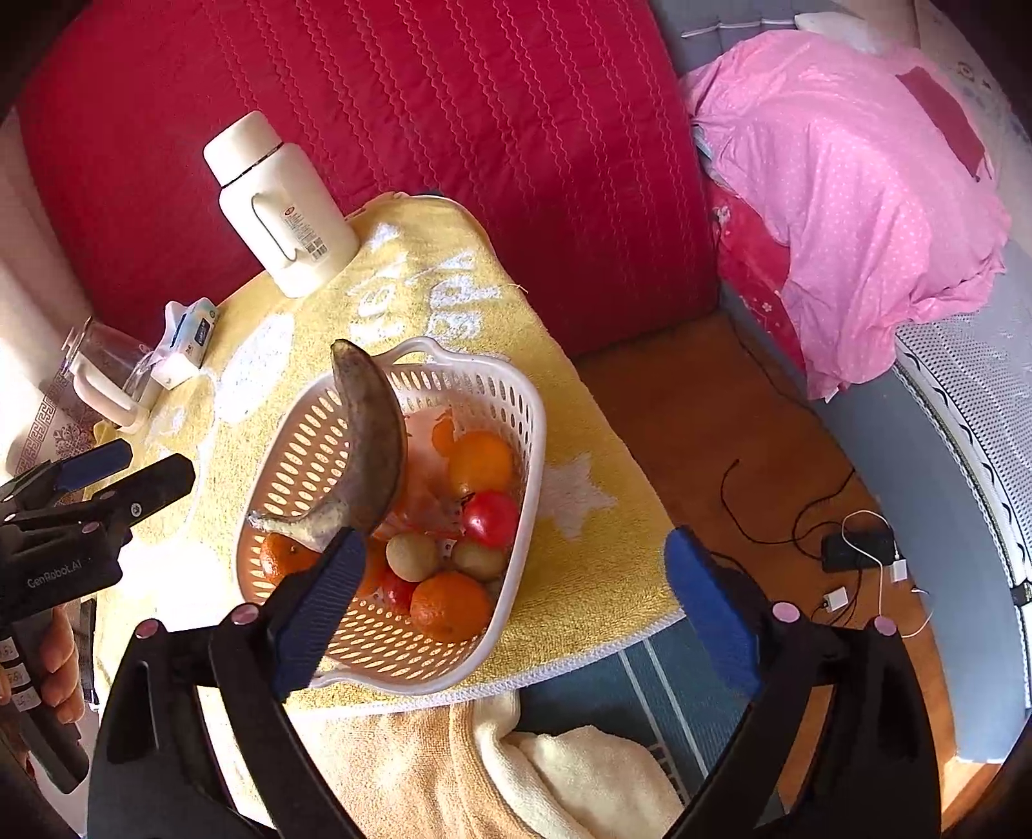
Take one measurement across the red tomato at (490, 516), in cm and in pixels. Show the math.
Actual size ≈ 2.8 cm
Edge pixels: (484, 544), (496, 491)
Apparent size = √((496 − 484)² + (544 − 491)²) = 54 px
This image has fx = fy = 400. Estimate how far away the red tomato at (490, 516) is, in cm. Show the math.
Distance from the camera = focal length × actual size ÷ apparent size = 400 × 2.8 ÷ 54 = 20.7 cm
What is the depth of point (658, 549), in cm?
20.4
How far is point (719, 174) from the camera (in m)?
0.851
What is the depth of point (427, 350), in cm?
21.7
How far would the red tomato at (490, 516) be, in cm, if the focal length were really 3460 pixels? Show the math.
Distance from the camera = focal length × actual size ÷ apparent size = 3460 × 2.8 ÷ 54 = 179.4 cm
